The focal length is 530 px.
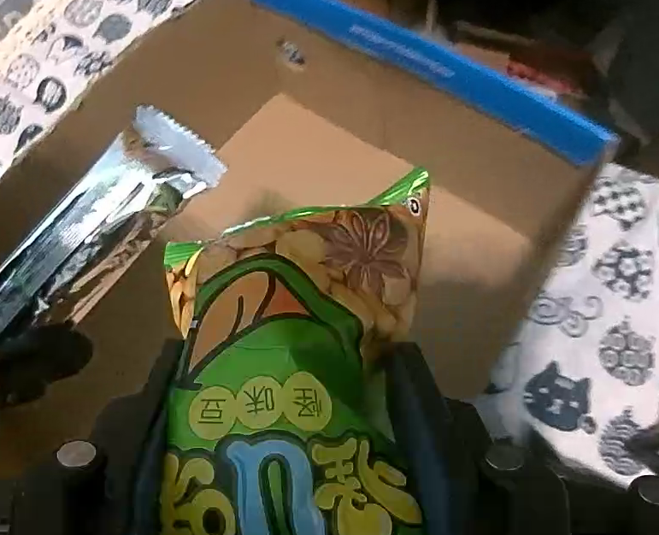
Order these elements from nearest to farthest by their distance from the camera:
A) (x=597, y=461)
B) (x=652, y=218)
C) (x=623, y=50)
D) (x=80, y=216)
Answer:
(x=80, y=216) < (x=597, y=461) < (x=652, y=218) < (x=623, y=50)

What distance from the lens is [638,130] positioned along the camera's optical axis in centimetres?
38.2

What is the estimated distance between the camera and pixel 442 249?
0.30m

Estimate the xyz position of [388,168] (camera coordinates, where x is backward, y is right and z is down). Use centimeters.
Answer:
(-32.8, 3.8, -6.2)

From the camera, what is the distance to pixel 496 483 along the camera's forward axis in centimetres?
7.3

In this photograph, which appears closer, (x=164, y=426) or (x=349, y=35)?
(x=164, y=426)

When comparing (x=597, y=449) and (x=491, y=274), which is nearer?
(x=597, y=449)

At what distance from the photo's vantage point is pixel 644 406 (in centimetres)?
25.3

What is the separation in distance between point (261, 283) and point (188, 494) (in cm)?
4.6

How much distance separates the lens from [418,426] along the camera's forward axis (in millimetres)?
89

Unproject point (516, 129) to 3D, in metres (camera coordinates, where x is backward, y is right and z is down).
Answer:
(-0.229, 0.088, -0.062)

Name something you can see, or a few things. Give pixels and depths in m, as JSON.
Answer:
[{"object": "puffy green bag", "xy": [296, 442], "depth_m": 0.086}]

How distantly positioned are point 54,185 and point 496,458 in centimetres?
25.2

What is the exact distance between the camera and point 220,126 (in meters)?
0.34

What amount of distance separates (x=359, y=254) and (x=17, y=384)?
0.376 ft

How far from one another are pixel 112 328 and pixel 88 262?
171 millimetres

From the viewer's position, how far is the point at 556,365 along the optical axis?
261mm

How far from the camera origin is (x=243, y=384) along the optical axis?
3.75 inches
